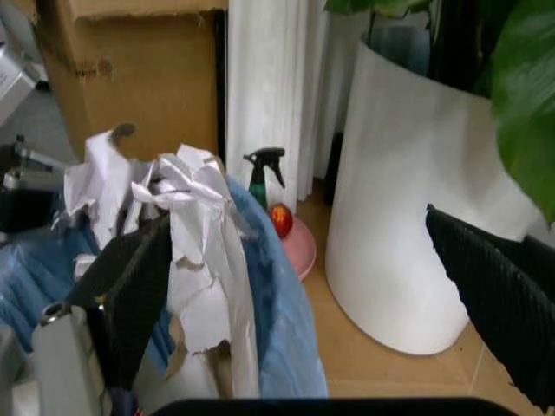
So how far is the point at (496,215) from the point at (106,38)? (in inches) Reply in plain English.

It's about 29.4 in.

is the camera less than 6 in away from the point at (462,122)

no

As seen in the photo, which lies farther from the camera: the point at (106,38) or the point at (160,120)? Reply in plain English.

I think the point at (160,120).

